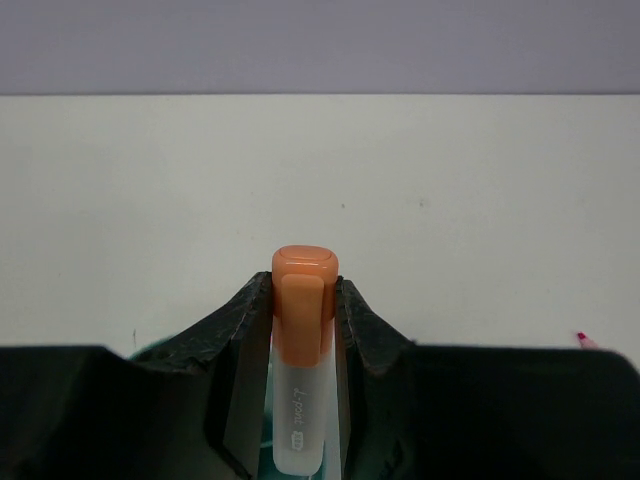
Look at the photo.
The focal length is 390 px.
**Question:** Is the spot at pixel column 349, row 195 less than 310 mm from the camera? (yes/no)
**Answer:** no

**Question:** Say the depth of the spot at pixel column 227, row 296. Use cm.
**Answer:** 35.2

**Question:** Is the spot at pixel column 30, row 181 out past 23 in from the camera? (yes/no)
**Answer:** no

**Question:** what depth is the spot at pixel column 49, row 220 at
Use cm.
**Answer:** 36.7

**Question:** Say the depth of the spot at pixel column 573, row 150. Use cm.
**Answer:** 44.7

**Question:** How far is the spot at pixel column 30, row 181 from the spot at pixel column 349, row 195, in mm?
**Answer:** 315

